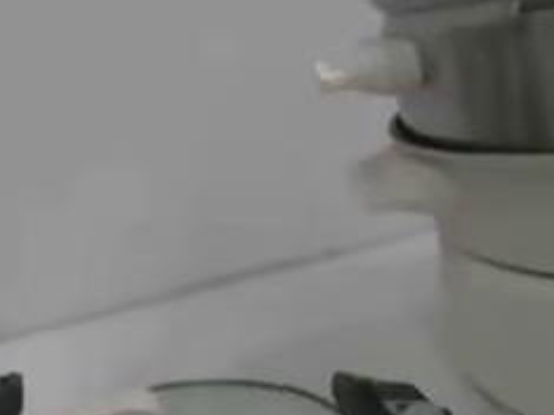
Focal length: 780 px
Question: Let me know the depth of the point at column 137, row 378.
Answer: ~564 millimeters.

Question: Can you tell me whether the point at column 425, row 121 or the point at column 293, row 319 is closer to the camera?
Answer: The point at column 425, row 121.

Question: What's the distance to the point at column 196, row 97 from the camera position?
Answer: ~675 millimeters.

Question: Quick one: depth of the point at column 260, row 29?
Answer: ~668 millimeters.

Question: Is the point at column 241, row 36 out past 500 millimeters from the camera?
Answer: Yes.

